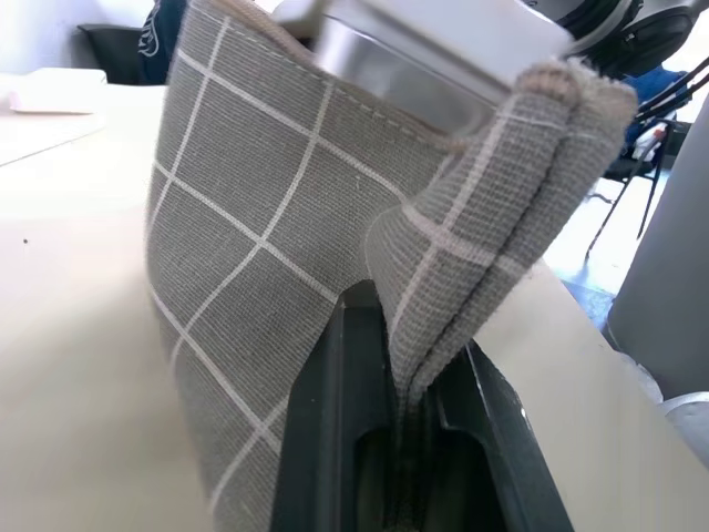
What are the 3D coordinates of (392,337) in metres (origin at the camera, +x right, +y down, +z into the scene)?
(0.006, 0.010, 0.064)

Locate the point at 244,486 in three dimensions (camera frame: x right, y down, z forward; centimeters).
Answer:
(-2.3, 4.6, 9.1)

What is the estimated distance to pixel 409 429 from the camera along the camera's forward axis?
0.06m

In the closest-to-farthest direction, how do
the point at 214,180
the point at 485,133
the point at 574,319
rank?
the point at 485,133, the point at 214,180, the point at 574,319

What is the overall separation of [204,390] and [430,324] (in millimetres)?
74

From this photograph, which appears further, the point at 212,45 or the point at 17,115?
the point at 17,115

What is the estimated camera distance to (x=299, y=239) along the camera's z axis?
0.351ft

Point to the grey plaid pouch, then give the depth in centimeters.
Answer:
(278,254), 11.0 centimeters

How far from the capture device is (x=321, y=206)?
10.4cm

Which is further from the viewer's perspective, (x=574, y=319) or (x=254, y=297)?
(x=574, y=319)

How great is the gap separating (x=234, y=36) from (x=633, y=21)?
22.8cm

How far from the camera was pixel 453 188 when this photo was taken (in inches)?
2.44

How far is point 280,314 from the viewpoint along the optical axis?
106 mm

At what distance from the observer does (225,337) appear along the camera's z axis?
0.368 feet

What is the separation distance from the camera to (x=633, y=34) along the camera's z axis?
0.770 ft

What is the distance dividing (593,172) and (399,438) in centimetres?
4.4

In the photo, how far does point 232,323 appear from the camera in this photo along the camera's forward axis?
0.370 feet
